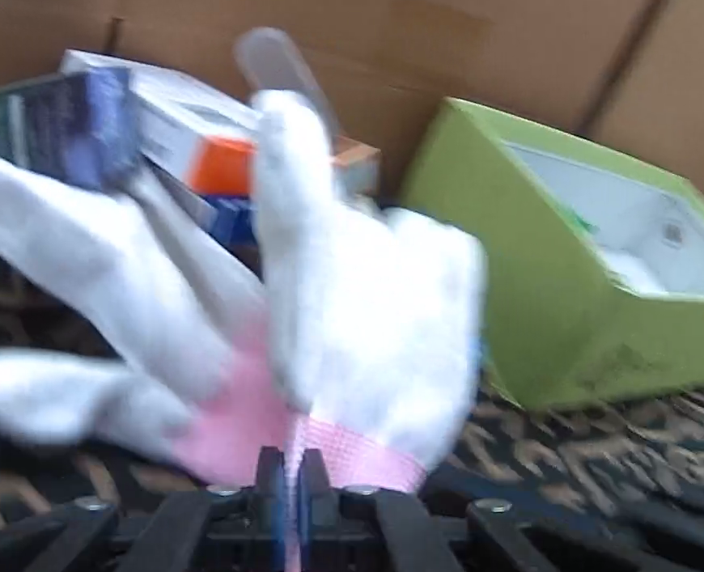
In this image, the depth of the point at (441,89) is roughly 35.7 cm.
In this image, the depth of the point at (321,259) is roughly 16.4 cm.
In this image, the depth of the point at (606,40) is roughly 37.5 cm.
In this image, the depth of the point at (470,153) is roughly 32.1 cm.
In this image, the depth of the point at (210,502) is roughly 9.7 cm.
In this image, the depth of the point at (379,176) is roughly 38.4 cm.
